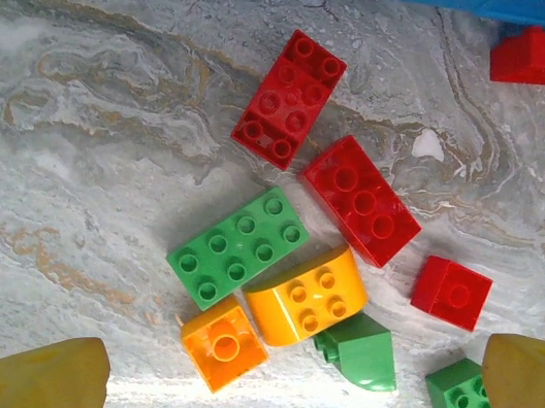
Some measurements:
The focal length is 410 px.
<question>what length is the green brick at (233, 251)</question>
<answer>63 mm.</answer>
